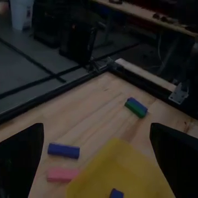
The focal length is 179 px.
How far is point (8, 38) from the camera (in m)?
2.989
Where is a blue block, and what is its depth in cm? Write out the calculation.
Position in the image: (64, 151)
Edges: (47, 148), (79, 153)
Size in pixels = √((79 − 47)² + (153 − 148)²) = 32 px
True size ≈ 7.7 cm
Depth = focal length × true size / size in pixels = 179 × 7.7 / 32 = 43.1 cm
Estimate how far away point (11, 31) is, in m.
3.241
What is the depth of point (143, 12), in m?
2.843
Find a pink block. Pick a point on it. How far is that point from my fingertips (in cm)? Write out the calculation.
Where the fingertips would meet: pixel (98, 131), depth ≈ 11.0 cm
Pink block: pixel (62, 175), depth ≈ 38.2 cm
Forward = object depth − fingertip depth = 38.2 − 11.0 = 27.2 cm
Right of the fingertips ≈ -5.1 cm
Down from the fingertips ≈ 14.2 cm
Total distance = √(forward² + right² + down²) = √(27.2² + (-5.1)² + 14.2²) = 31.1 cm
